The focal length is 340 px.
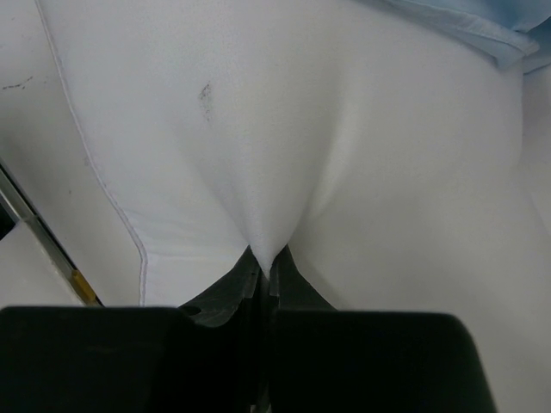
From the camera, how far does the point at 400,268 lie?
29.9cm

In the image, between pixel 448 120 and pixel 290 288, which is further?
pixel 448 120

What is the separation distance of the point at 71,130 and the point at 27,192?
9.0 centimetres

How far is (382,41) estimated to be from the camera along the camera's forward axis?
24.1cm

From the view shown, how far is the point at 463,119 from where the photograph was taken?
279 mm

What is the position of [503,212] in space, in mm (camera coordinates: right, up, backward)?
(201, -8, -306)

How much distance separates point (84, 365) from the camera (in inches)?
1.19

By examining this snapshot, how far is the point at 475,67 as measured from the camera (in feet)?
0.896

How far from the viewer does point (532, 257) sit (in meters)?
0.307

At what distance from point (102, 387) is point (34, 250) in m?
0.442

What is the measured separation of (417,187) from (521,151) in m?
0.115

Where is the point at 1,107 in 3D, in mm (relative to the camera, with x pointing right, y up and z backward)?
(-325, 112, -386)

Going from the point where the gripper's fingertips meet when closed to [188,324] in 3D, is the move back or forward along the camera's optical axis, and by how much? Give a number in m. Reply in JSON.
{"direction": "back", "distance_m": 0.110}

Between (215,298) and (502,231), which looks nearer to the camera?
(215,298)

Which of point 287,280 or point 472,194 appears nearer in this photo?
point 287,280

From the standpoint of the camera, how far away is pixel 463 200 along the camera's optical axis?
0.299m

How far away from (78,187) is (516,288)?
1.507ft

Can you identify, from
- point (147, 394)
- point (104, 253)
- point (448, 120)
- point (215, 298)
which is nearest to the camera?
point (147, 394)

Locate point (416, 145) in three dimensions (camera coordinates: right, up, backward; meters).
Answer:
(0.106, 0.046, -0.269)

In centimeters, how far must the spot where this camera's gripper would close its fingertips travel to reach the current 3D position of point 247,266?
4.1

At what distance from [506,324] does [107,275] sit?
1.342 feet

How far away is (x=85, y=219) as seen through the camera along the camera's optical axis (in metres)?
0.374

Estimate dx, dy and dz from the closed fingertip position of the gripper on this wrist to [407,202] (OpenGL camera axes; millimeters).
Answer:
(110, 20, -133)

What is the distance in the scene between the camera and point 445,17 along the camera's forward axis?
0.242 m

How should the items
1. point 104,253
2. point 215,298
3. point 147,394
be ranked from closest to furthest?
point 147,394 < point 215,298 < point 104,253

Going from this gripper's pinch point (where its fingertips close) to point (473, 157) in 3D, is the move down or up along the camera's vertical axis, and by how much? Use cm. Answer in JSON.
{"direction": "up", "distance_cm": 6.0}

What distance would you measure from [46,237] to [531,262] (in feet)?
1.653
